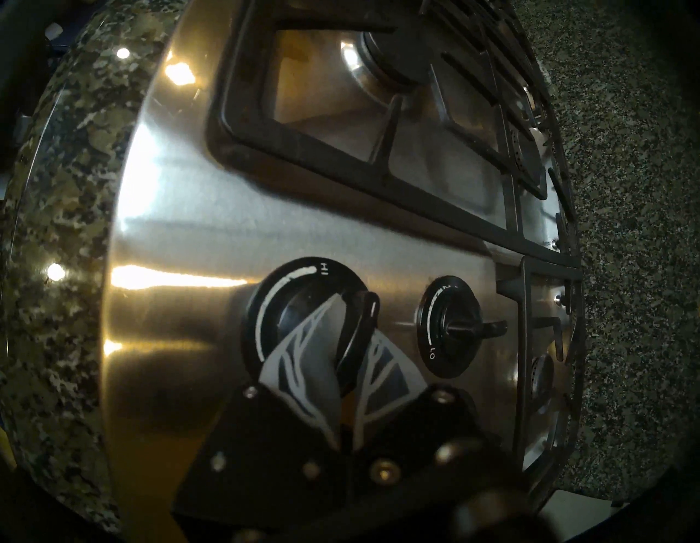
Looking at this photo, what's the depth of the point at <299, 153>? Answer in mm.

That's 101 mm.

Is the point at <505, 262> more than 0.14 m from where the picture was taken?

yes

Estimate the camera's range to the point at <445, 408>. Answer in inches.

Its depth is about 3 in.

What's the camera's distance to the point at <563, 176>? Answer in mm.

Roughly 348 mm from the viewpoint.

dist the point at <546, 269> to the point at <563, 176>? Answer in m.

I'd say 0.22 m.

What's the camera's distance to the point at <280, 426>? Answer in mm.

Around 64 mm.

